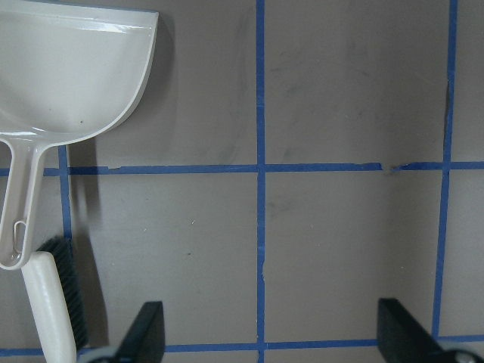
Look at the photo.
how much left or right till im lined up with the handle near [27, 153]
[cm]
Probably 24.6cm to the left.
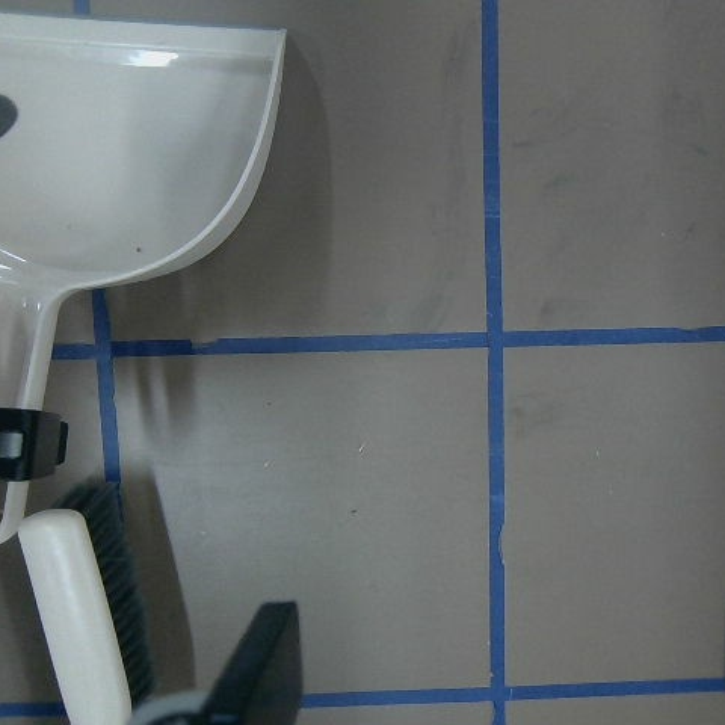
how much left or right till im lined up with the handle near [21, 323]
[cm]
Probably 24.7cm to the left.
